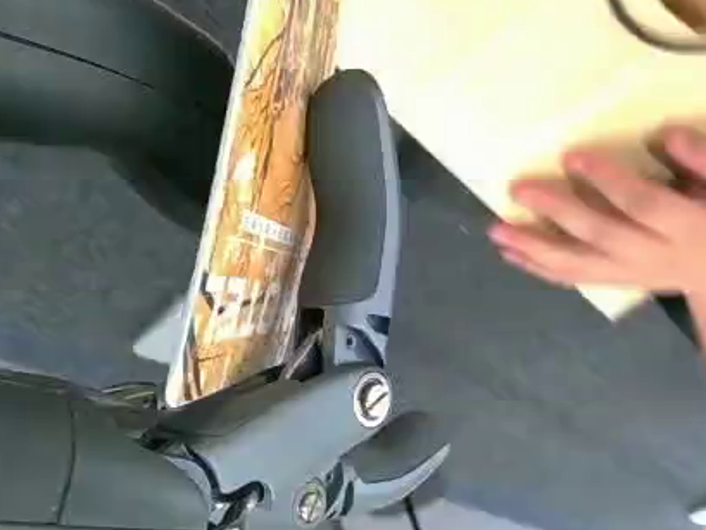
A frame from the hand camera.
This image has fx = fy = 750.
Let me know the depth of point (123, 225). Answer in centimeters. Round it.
Around 135 centimeters
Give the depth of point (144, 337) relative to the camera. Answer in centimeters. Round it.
Around 159 centimeters
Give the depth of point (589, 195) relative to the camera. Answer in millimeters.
Around 442 millimeters
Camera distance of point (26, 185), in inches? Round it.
Around 48 inches
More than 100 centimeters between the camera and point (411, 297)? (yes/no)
Yes
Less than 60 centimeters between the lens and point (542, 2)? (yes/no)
Yes
